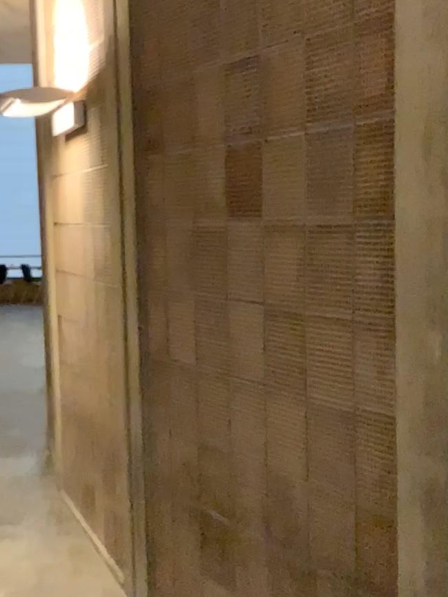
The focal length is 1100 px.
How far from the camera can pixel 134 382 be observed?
4356 millimetres

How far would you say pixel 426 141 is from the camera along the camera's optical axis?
253cm

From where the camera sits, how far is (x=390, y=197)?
266 cm

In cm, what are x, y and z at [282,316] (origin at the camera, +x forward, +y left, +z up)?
(322, -17, -5)

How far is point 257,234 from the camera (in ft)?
11.0

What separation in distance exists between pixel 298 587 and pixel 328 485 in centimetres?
39

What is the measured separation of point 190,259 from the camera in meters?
3.81

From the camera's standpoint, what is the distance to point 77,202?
4.96 meters

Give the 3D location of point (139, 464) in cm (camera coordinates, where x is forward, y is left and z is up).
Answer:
(434, 34, -66)

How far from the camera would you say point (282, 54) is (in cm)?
316

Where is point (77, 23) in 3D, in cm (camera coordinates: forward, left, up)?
(474, 62, 117)

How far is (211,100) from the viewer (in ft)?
11.8

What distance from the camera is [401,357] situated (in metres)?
2.64
